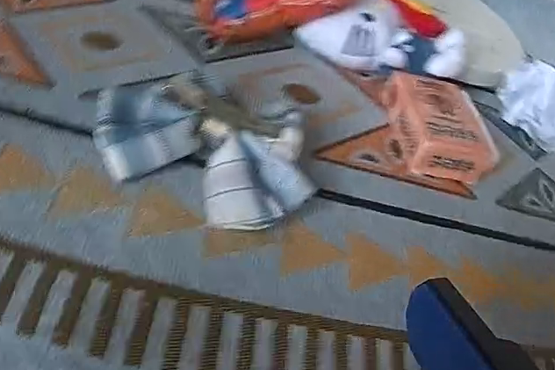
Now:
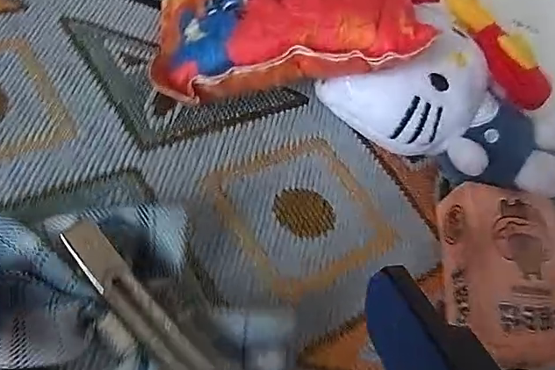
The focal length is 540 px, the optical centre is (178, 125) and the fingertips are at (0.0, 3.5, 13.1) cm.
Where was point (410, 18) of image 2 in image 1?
out of view
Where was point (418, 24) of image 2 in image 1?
out of view
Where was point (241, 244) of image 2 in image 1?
[267, 105]
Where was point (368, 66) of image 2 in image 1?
[323, 6]
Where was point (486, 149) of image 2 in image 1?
[405, 54]
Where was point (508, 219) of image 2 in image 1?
[426, 88]
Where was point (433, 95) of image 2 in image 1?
[365, 24]
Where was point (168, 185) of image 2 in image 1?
[221, 78]
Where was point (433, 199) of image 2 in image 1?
[378, 92]
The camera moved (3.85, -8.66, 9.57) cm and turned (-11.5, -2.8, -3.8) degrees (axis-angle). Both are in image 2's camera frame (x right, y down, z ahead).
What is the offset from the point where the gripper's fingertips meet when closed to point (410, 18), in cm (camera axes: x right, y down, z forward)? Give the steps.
In image 1: out of view, so can't triangulate
Estimated depth ≈ 14.7 cm
Right of the camera ≈ 6.9 cm
Down from the camera ≈ -3.2 cm
From the fingertips = (right, down, depth) - fingertips = (6.9, -3.2, 14.7) - (0.0, 3.5, 13.1) = (6.9, -6.7, 1.6) cm
If I closed now, would that point be between the fingertips? no
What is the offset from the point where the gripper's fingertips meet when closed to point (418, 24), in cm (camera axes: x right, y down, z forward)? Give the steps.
In image 1: out of view, so can't triangulate
Estimated depth ≈ 14.5 cm
Right of the camera ≈ 7.0 cm
Down from the camera ≈ -2.9 cm
From the fingertips = (right, down, depth) - fingertips = (7.0, -2.9, 14.5) - (0.0, 3.5, 13.1) = (7.0, -6.4, 1.4) cm
If I closed now, would that point be between the fingertips? no
